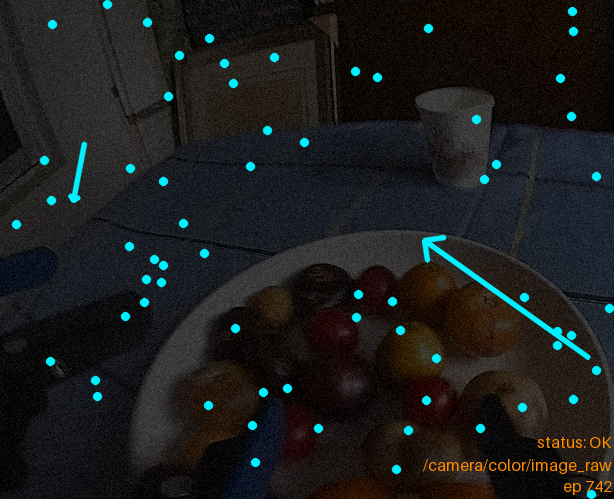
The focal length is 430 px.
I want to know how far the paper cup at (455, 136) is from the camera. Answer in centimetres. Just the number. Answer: 36.6
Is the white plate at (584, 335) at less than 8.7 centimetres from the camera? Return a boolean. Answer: False
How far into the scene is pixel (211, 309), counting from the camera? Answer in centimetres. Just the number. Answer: 28.7
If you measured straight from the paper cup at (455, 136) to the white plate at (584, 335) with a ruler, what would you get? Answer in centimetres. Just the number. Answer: 23.1
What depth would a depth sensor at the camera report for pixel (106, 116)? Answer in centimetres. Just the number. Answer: 136.9
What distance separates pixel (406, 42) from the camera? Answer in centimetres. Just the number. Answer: 111.1
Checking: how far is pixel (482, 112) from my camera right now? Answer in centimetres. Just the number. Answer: 35.2
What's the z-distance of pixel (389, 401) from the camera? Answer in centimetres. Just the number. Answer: 22.1
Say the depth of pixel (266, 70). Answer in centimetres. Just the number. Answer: 131.4
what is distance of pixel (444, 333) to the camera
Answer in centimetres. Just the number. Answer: 24.7
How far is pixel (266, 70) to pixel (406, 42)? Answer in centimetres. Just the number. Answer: 45.2
